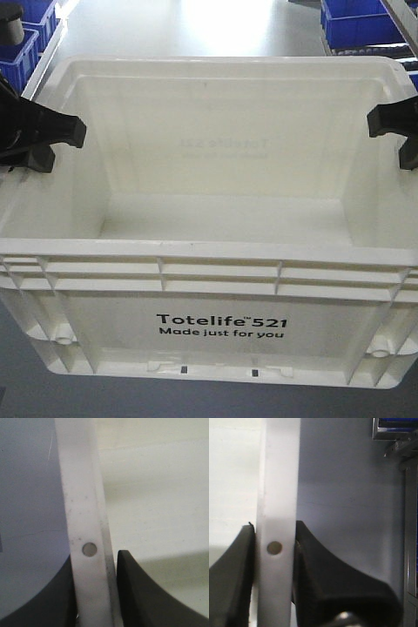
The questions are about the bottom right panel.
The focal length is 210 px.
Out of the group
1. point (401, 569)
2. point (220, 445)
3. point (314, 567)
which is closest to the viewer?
point (314, 567)

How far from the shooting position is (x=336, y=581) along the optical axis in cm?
6.6

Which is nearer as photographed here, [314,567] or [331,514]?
[314,567]

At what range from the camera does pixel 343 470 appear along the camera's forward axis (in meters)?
0.997

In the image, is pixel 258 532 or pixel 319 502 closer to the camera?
pixel 258 532

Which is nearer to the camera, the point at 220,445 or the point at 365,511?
the point at 220,445

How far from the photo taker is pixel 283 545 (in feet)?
0.313

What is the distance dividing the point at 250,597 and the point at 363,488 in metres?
0.965

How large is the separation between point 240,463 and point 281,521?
237 mm

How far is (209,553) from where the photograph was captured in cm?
27.6

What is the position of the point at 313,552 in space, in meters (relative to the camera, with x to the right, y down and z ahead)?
(0.000, 0.012, 0.088)

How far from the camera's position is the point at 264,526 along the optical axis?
3.63 inches

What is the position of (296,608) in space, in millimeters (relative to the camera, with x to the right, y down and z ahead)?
(-8, 39, 99)

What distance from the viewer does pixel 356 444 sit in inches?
38.89

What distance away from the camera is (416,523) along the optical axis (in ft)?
3.149

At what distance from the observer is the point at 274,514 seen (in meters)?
0.094

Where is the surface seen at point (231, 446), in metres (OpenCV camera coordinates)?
(-0.112, -0.104, 0.289)

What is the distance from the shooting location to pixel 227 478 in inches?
11.75

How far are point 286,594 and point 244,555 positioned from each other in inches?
1.09

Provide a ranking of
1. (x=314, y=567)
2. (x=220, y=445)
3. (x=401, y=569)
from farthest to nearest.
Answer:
(x=401, y=569)
(x=220, y=445)
(x=314, y=567)

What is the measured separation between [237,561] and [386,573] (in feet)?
3.275

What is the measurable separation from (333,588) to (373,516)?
982 mm

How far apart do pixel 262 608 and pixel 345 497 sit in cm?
93.8
